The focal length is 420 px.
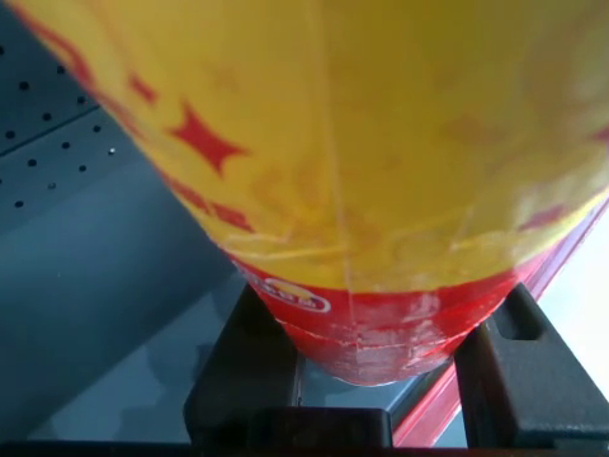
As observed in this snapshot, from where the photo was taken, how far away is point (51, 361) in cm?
25.2

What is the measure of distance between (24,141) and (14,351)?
0.464 ft

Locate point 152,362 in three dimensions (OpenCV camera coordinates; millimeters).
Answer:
(-89, 79, 250)

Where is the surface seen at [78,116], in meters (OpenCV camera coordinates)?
(-0.164, -0.082, 0.317)

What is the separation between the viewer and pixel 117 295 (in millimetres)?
277

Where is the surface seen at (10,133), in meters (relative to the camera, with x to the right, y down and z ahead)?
(-0.198, -0.064, 0.296)

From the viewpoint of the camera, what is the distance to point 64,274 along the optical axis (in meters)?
0.287

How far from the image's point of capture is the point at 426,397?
22.9 cm

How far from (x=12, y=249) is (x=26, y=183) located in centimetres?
5.0

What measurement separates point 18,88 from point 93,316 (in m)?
0.155

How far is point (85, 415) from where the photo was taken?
0.234 metres

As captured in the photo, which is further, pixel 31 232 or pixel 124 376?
pixel 31 232

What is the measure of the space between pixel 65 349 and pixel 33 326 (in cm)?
2.8

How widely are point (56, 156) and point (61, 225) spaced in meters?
0.052

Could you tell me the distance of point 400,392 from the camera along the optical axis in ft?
0.761

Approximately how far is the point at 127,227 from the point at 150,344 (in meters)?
0.095

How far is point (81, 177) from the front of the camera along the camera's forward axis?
340 millimetres

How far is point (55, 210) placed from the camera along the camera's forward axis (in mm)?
320

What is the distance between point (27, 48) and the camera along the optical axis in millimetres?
271
